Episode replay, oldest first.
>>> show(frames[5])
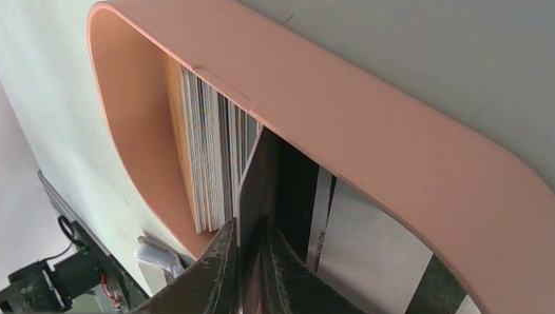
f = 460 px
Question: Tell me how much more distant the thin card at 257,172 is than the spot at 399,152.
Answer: 2.8 cm.

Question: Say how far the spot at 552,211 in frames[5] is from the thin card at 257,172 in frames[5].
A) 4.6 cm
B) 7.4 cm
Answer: B)

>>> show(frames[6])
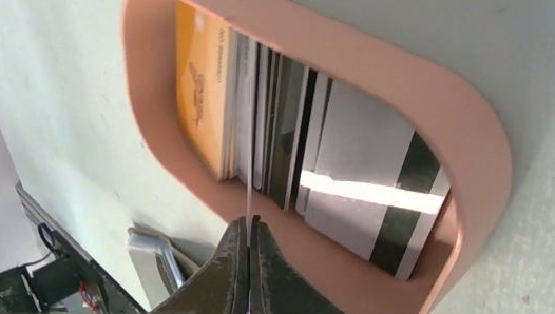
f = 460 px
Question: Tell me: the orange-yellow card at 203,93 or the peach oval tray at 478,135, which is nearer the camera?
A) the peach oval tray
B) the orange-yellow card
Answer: A)

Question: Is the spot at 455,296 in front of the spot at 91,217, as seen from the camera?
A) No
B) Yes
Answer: B)

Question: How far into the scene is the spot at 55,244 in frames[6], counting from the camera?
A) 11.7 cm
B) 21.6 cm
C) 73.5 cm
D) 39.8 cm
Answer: C)

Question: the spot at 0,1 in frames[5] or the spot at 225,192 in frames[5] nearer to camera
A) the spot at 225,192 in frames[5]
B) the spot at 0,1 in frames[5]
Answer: A)

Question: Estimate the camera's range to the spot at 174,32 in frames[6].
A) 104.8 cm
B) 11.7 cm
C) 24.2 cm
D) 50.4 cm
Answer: C)

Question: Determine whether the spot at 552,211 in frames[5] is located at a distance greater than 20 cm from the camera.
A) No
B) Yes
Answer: A)

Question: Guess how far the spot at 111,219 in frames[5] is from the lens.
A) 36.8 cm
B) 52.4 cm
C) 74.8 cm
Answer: B)

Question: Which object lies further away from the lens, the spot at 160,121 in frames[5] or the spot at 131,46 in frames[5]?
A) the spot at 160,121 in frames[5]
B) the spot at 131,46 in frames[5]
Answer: A)

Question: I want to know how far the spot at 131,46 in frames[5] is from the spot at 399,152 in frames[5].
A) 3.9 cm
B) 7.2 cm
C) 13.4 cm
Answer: C)

